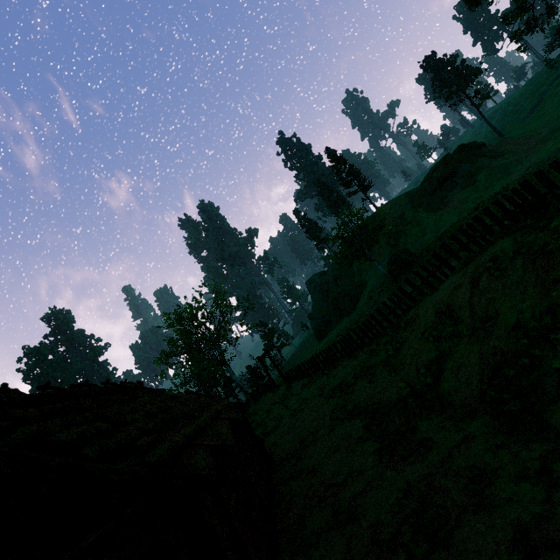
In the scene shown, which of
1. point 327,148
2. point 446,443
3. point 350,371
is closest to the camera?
point 446,443

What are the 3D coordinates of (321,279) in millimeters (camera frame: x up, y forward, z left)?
(99, 63594, -9440)

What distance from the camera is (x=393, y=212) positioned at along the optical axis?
154ft

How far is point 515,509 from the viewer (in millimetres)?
4574

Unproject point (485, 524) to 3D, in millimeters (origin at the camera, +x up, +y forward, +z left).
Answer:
(-4091, 4684, -3432)

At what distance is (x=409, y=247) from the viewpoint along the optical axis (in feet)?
134

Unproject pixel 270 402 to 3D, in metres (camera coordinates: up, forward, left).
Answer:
(-11.11, 25.30, 0.83)

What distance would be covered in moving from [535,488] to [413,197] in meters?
47.1

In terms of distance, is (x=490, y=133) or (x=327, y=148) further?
(x=490, y=133)

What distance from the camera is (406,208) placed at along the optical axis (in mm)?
45312

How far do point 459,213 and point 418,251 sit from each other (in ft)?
22.1

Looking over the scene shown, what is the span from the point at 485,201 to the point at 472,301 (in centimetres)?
2898

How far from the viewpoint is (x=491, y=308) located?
27.0 ft

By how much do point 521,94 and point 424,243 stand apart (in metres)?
62.1

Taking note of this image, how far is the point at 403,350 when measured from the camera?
12.7 meters

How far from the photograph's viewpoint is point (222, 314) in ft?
119

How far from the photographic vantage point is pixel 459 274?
10.7 metres

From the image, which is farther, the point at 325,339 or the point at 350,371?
the point at 325,339

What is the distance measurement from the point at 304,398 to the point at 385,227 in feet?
119

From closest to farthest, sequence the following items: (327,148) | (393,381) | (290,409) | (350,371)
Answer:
(393,381) → (350,371) → (290,409) → (327,148)

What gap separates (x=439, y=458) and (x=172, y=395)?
37.4 ft

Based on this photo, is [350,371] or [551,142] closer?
[350,371]

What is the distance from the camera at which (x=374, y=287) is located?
39219 mm
